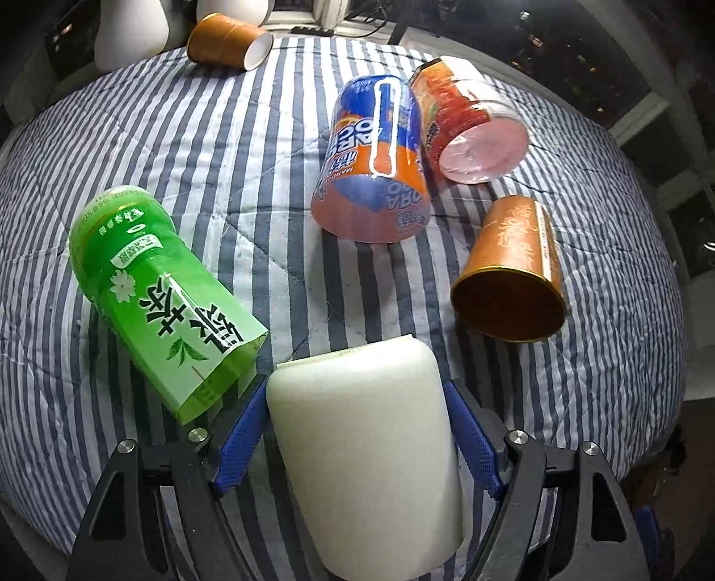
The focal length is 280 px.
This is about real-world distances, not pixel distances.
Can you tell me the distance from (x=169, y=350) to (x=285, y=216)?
12.0 cm

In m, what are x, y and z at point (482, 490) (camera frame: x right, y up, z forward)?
(0.091, -0.137, 0.153)

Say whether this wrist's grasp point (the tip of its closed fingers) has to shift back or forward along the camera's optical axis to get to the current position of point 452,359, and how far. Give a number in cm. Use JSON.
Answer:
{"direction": "forward", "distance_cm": 4.4}

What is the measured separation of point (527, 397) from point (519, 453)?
0.149m

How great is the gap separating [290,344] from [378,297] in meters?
0.062

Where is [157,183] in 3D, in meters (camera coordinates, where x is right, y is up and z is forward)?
(-0.161, 0.096, 0.160)

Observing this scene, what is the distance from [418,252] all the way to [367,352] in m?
0.116

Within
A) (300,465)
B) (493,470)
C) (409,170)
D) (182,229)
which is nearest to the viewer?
(493,470)

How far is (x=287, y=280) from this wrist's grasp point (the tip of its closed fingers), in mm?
74

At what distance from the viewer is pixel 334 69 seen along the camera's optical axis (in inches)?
9.38

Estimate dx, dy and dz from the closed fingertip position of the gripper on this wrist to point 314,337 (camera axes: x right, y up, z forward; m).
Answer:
(-0.026, 0.015, 0.029)

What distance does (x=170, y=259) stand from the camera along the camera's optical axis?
0.103m

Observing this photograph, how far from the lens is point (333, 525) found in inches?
3.00

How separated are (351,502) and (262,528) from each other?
99mm

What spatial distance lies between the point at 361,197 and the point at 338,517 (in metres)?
0.144

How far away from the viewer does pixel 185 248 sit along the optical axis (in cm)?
11.9

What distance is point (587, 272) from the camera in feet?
0.780

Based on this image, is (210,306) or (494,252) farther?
(494,252)

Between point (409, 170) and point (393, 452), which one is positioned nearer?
point (393, 452)

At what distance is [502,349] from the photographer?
18.5 centimetres

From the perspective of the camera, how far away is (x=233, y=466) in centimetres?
6.9

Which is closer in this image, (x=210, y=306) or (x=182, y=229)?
(x=210, y=306)

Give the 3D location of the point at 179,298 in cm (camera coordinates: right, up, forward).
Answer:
(-7.3, 0.2, 9.5)

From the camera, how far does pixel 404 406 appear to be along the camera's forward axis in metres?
0.087

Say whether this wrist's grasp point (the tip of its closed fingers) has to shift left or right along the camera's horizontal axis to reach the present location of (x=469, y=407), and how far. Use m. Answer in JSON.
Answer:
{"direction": "right", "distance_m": 0.039}

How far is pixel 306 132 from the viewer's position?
0.658 feet

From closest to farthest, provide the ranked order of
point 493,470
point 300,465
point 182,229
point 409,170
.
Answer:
point 493,470
point 300,465
point 409,170
point 182,229
